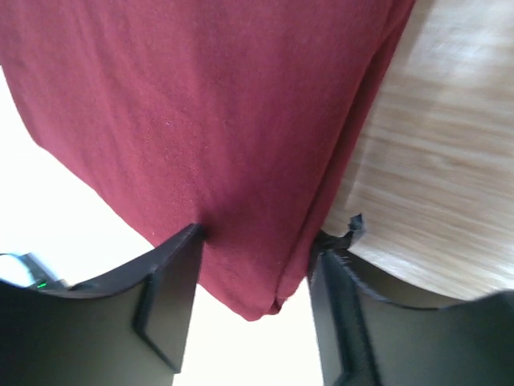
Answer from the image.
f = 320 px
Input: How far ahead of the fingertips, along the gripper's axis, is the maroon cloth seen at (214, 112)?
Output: 22 mm.
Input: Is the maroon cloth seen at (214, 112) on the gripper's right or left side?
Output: Left.
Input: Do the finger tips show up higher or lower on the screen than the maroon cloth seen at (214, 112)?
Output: Lower.
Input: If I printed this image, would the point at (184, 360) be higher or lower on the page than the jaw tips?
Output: Lower.
